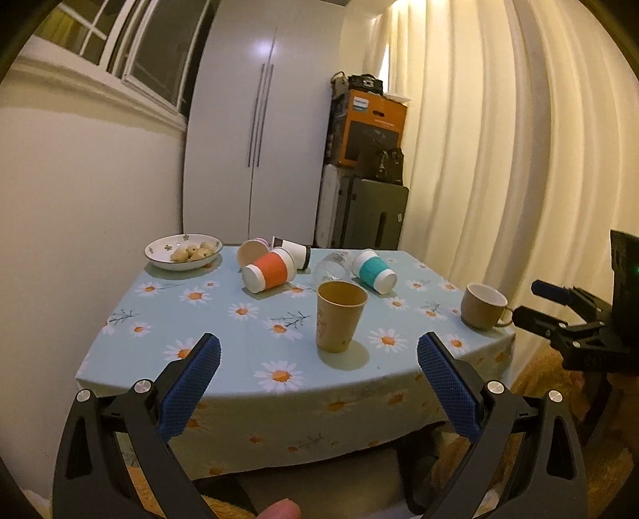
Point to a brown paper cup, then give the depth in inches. (340, 315), 12.2 inches
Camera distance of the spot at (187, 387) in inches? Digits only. 2.9
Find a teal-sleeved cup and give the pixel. (374, 272)
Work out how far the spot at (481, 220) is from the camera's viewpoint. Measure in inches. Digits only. 38.8
